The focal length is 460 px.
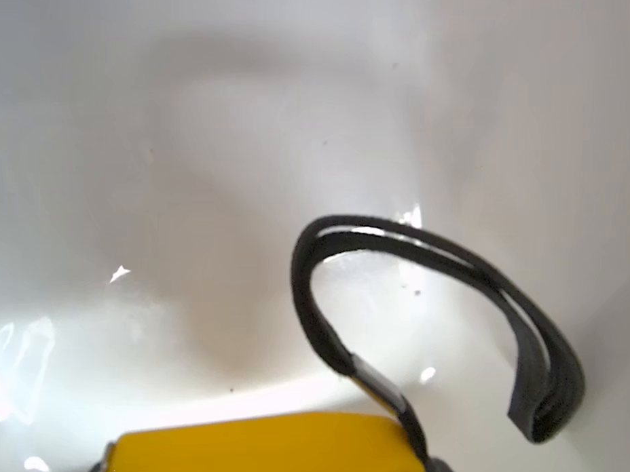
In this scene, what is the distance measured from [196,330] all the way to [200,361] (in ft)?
0.035

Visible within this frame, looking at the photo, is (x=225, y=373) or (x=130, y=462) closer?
(x=130, y=462)

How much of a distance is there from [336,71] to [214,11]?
0.030 meters

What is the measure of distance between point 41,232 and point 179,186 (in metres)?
0.036

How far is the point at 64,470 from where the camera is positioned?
0.139 m

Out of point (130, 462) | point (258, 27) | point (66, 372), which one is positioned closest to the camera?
point (130, 462)

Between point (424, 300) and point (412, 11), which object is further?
point (424, 300)

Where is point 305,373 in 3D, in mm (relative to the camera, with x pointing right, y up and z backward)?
(-4, -40, -142)

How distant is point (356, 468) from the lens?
0.253 feet

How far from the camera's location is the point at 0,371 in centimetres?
12.0

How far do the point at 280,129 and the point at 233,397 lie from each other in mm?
79

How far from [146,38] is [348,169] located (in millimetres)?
56

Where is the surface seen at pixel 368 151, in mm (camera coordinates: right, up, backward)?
(13, 20, -117)

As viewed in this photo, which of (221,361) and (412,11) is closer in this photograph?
(412,11)

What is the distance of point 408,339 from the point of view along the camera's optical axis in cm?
14.6

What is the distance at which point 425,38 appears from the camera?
109 mm

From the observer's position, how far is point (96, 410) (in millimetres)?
132

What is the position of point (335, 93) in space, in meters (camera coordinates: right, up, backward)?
(0.004, 0.032, -0.109)

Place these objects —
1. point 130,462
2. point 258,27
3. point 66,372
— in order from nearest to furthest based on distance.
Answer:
1. point 130,462
2. point 258,27
3. point 66,372

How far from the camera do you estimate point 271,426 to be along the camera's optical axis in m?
0.084

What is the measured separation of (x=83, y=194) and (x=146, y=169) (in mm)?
17

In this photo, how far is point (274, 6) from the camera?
0.322 feet

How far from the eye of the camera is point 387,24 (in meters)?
0.105
